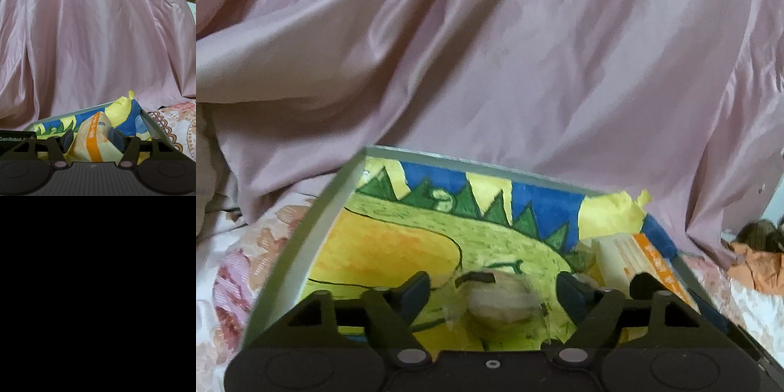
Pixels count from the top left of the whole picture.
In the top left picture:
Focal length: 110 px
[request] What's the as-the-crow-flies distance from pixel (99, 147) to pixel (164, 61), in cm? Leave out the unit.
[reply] 47.1
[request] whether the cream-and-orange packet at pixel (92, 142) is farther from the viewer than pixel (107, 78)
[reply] Nope
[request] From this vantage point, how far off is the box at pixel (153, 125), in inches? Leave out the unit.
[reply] 6.3
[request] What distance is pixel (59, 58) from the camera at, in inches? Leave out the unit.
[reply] 17.2
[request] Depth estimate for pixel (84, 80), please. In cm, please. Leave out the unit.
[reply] 41.9
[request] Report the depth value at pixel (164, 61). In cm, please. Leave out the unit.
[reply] 40.6
